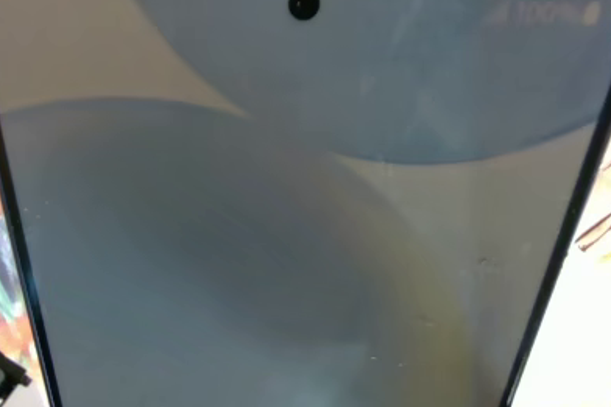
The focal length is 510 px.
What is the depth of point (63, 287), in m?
0.074
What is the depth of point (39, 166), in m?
0.067
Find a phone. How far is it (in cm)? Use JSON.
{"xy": [296, 148], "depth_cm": 6.4}
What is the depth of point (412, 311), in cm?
7.4
